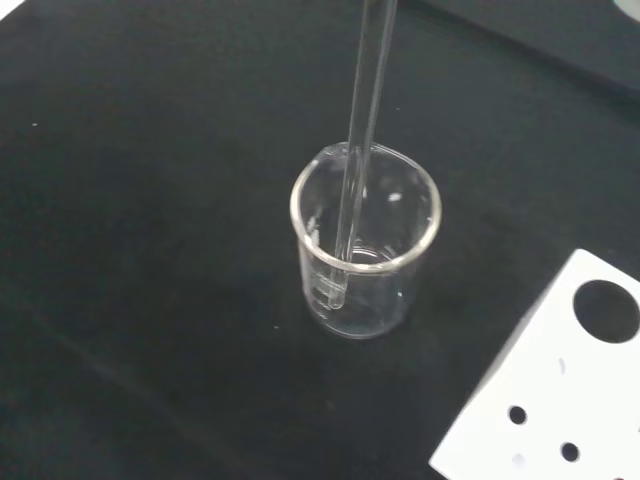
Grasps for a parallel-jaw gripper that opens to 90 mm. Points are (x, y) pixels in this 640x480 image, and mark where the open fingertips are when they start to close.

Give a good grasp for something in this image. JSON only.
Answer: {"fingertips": [[273, 222], [452, 245]]}

